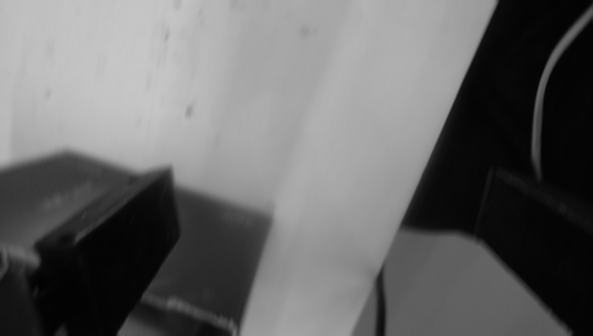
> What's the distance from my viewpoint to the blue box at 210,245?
Around 26.6 cm.
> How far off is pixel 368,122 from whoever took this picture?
Around 31.3 cm.
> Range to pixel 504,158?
Around 39.3 cm.
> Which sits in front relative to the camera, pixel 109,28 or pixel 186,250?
Pixel 186,250.
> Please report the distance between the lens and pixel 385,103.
Around 30.7 cm.
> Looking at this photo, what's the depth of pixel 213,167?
Around 33.6 cm.
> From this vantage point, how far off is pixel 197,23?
Around 29.6 cm.
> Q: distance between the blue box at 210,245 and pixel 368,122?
Around 19.5 cm.
